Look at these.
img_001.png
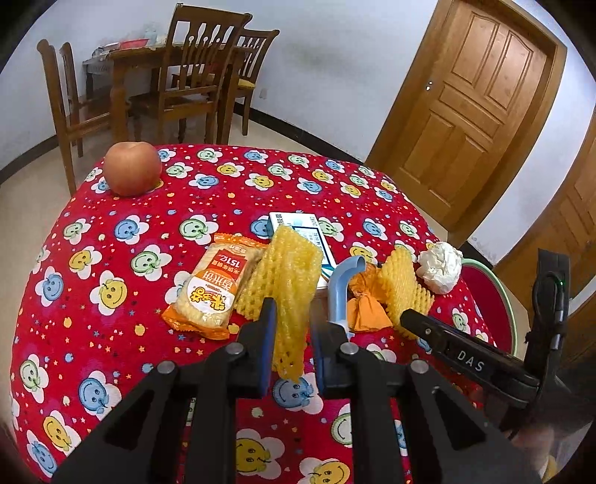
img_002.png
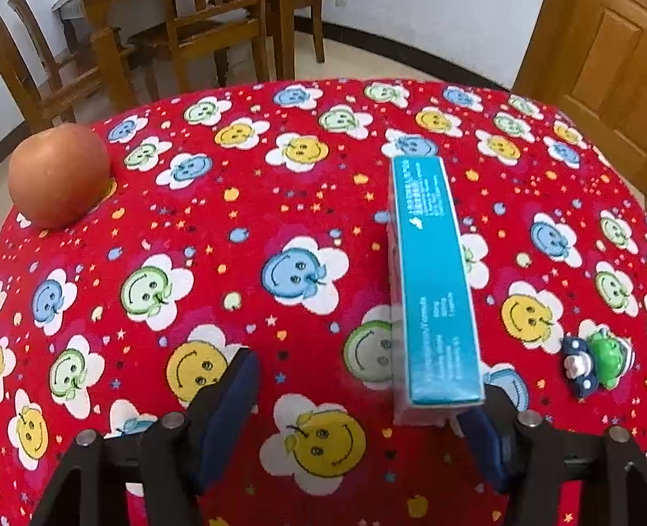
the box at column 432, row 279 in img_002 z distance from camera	4 inches.
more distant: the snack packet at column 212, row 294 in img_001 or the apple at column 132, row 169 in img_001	The apple.
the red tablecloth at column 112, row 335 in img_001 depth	5 inches.
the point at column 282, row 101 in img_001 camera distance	67 inches.
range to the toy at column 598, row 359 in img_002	4 inches.
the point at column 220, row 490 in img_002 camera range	4 inches.
